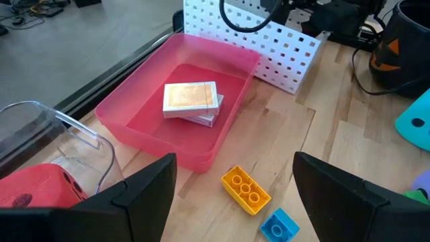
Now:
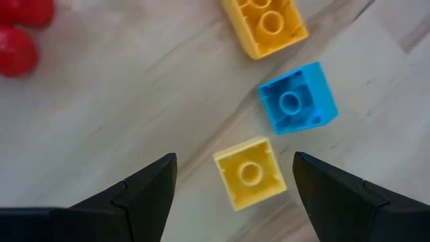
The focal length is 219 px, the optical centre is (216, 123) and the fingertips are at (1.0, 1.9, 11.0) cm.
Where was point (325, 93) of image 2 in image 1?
[289, 221]
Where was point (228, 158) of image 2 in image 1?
out of view
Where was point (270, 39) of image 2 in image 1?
[256, 204]
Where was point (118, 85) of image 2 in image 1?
out of view
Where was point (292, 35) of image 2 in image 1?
[265, 198]
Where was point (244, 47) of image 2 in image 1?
[246, 210]
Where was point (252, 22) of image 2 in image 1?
[245, 199]
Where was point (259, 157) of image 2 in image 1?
out of view
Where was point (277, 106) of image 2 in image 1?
[271, 234]
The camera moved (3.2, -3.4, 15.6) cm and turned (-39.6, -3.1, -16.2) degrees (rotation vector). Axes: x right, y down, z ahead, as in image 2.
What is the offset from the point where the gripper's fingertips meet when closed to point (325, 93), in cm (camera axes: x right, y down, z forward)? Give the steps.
Match in image 1: (289, 221)
Lens distortion: small
With the camera's turn undone = (289, 221) rotated by (39.6, 3.1, 16.2) degrees = (289, 82)
Disparity in x = 289 - 325 = -36 px
Pixels from centre = 289 - 216 = 73 px
Depth = (focal length * move right - pixels from centre * move ahead) / disparity = (219 * 3.2 - 73 * 15.6) / (-36) = (700.8 - 1138.8) / (-36) = -438 / (-36) = 12.2 cm
Right of the camera = (x - centre x) * depth / focal length = (325 - 216) * 12.2 / 219 = 6.1 cm
Down from the camera = (y - centre y) * depth / focal length = (93 - 123) * 12.2 / 219 = -1.7 cm
Offset = (right, down, depth) - fingertips = (6.1, -1.7, 12.2) - (1.0, 1.9, 11.0) = (5.1, -3.6, 1.2) cm
Is that point where the fingertips would close? no
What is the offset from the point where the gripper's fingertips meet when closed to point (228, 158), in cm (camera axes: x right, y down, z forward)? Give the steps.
Match in image 1: out of view, so can't triangulate
Depth by eye ~ 12.2 cm
Right of the camera = (x - centre x) * depth / focal length = (228 - 216) * 12.2 / 219 = 0.7 cm
Down from the camera = (y - centre y) * depth / focal length = (158 - 123) * 12.2 / 219 = 1.9 cm
Offset = (right, down, depth) - fingertips = (0.7, 1.9, 12.2) - (1.0, 1.9, 11.0) = (-0.3, 0.0, 1.2) cm
Is that point where the fingertips would close? maybe
